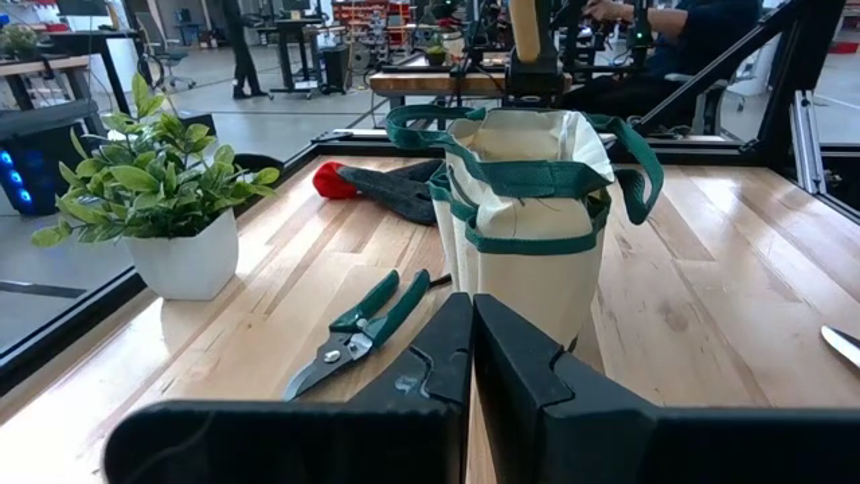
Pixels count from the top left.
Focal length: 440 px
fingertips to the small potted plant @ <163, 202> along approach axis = 211 mm
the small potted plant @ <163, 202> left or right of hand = left
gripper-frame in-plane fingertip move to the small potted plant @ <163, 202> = left 209 mm, down 23 mm
